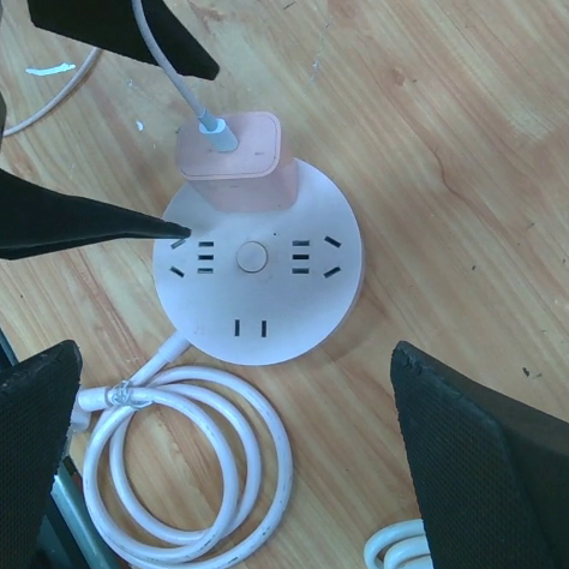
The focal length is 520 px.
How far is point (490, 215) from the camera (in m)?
0.24
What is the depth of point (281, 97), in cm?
27.2
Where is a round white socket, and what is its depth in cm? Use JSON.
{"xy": [257, 281], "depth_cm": 23.9}
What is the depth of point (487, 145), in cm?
24.6
